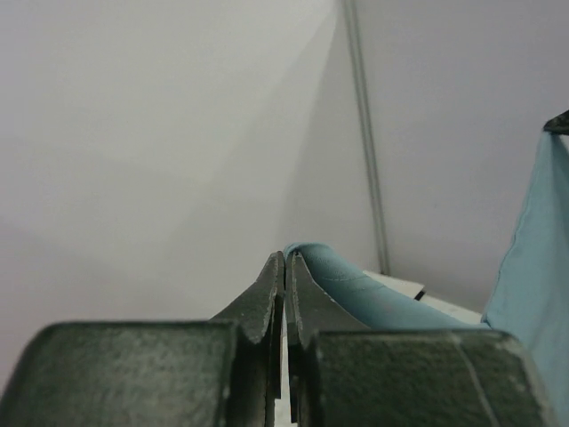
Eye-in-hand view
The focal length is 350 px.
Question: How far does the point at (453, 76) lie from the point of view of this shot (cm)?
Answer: 86.2 cm.

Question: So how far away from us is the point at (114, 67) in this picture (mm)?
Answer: 668 mm.

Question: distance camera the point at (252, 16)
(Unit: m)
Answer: 0.824 m.

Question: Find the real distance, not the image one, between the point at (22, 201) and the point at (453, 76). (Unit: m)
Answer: 0.977 m.

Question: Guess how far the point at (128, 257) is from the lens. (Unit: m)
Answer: 0.744 m.

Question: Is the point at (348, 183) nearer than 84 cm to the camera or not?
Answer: No.

